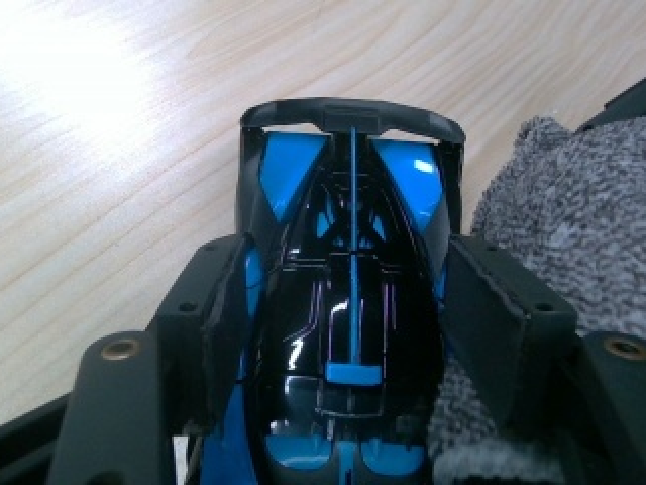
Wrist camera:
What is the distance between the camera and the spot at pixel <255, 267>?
Roughly 9.7 cm.
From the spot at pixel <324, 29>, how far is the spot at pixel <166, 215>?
~13.3 cm
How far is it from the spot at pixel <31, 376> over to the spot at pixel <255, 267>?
That's roughly 7.5 cm.
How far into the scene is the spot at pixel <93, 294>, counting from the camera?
Roughly 13.2 cm from the viewpoint.
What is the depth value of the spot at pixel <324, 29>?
Approximately 22.2 cm.
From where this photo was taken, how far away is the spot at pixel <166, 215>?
Roughly 15.0 cm from the viewpoint.
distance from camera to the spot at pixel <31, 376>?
About 11.7 cm.
